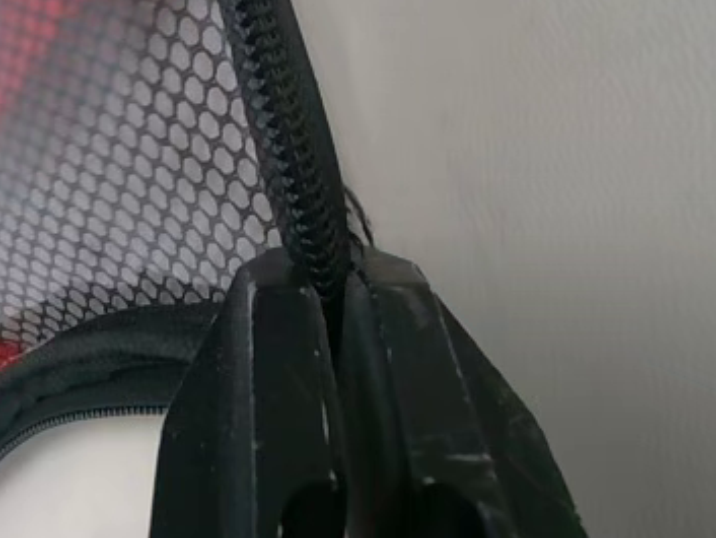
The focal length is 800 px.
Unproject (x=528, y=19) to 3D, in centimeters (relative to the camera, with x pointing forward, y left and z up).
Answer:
(9.6, -2.0, 3.0)

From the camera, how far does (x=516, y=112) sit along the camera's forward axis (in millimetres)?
98

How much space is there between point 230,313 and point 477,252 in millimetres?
37

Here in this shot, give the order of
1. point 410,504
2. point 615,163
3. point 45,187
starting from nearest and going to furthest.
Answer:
1. point 410,504
2. point 615,163
3. point 45,187

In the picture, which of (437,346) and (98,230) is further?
(98,230)

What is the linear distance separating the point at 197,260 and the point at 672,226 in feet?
0.198

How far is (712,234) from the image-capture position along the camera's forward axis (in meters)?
0.090

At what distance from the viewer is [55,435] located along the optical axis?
0.140 meters

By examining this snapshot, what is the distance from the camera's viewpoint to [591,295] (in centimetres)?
9.6

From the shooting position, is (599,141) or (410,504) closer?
(410,504)

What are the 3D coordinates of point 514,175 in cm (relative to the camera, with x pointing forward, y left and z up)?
(9.9, -1.8, 1.1)

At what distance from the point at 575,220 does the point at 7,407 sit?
107mm

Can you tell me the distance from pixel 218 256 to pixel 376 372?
4.3 centimetres

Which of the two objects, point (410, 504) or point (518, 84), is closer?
point (410, 504)

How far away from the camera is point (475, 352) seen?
0.076m

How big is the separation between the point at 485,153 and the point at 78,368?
0.074 metres

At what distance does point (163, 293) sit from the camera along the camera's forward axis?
0.120m

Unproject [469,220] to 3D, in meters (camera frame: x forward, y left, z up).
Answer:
(0.102, -0.014, 0.006)

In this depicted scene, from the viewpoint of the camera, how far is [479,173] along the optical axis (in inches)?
3.95

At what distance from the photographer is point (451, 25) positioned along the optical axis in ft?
0.325

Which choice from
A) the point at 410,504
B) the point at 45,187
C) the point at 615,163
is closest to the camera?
the point at 410,504

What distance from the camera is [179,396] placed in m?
0.070
